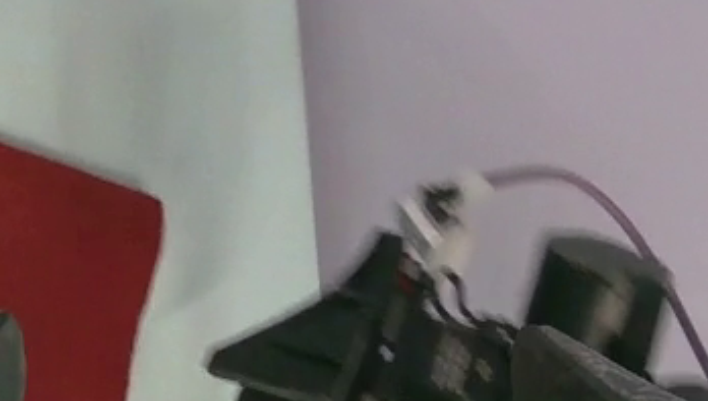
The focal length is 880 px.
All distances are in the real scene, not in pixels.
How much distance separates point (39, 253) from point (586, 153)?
474mm

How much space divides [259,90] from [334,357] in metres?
0.313

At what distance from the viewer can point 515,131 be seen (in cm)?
77.6

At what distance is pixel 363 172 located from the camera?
834mm

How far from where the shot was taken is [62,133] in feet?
1.603

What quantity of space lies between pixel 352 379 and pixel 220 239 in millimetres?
239

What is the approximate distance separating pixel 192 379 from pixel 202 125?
0.186 metres

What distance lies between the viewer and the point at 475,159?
79.4cm

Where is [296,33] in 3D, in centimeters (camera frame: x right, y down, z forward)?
(-5.3, -14.7, 77.7)

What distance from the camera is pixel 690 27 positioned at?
708mm

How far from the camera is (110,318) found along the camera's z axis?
529 millimetres

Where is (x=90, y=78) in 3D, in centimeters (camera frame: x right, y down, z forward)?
(-15.8, -7.3, 51.1)

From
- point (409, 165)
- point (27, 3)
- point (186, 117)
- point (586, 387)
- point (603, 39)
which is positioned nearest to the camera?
point (586, 387)

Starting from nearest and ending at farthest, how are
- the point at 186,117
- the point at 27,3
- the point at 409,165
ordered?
1. the point at 27,3
2. the point at 186,117
3. the point at 409,165

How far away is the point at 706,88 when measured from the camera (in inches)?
28.09

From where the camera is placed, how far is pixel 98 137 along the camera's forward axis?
52.1cm

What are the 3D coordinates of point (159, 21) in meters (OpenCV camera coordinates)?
(-0.130, -0.119, 0.577)

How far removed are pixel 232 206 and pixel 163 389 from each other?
157 mm

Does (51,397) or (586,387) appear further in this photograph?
(51,397)

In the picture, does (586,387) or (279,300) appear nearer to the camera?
(586,387)

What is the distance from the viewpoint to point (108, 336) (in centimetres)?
52.7

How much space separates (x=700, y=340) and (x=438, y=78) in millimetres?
315

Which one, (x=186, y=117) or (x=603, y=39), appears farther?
(x=603, y=39)
